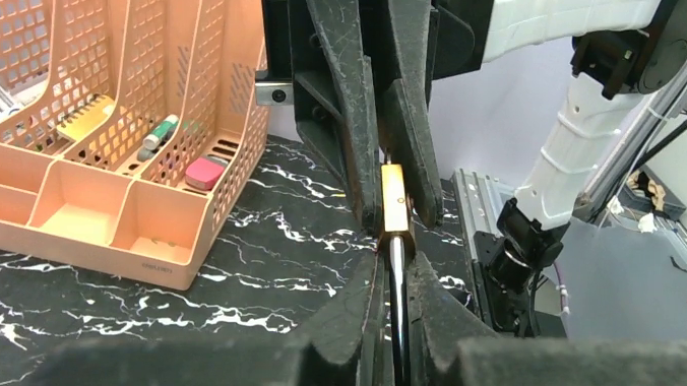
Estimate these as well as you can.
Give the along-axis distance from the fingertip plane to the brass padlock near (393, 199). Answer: 0.005 m
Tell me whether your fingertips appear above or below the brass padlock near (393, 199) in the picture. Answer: Below
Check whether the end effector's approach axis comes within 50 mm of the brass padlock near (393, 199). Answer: Yes
